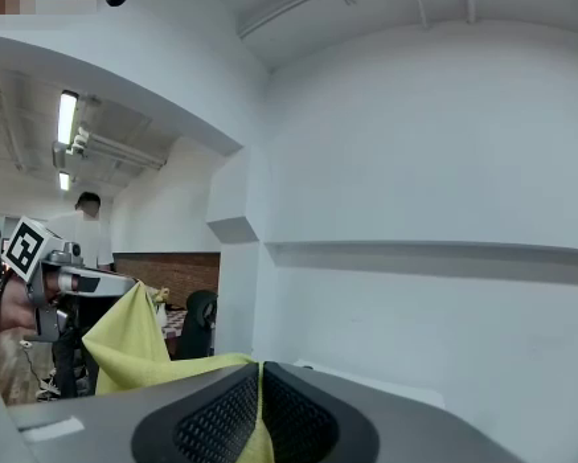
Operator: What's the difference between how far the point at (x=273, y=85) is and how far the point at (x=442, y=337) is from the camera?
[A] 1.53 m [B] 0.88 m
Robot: [B]
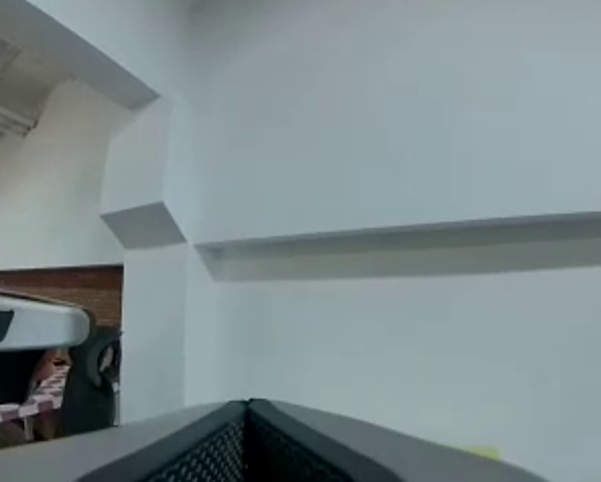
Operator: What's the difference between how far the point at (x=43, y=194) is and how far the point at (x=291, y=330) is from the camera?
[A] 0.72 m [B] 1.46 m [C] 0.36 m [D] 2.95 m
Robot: [A]
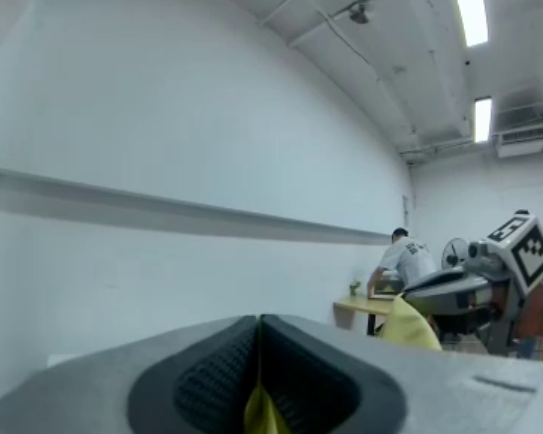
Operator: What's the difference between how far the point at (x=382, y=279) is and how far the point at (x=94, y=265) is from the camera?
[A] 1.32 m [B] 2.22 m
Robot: [A]
